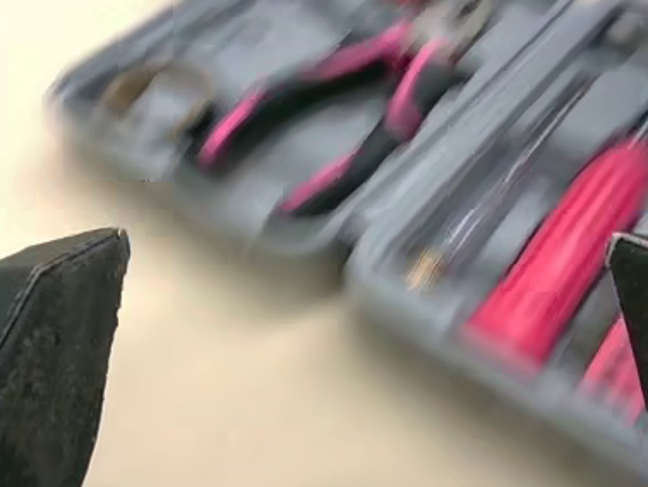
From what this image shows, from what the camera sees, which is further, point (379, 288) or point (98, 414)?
point (379, 288)

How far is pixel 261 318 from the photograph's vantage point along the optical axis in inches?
8.19

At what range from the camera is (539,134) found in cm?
25.5

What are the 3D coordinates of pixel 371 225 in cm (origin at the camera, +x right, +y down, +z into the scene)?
(1.5, -0.6, 22.4)

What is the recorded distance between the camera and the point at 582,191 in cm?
22.8

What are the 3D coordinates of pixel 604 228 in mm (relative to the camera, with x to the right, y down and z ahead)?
(91, -5, 218)

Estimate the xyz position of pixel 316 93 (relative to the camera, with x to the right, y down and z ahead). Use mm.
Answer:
(-3, -59, 269)

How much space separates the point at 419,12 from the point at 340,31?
0.121 ft

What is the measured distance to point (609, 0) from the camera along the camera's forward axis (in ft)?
0.988

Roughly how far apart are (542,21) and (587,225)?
0.387 ft

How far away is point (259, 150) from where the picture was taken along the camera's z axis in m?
0.255

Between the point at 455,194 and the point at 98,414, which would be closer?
the point at 98,414

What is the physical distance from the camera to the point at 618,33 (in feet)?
0.970

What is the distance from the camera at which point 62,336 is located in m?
0.075

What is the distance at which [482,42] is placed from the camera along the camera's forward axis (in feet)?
0.955

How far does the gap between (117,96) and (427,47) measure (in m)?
0.128

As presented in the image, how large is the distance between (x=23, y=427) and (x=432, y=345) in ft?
0.478

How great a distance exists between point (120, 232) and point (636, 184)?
19.2 cm

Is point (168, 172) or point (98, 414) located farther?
point (168, 172)

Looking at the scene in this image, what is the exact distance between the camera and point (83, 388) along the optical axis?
3.20 inches

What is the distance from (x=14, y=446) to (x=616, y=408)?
0.471 feet
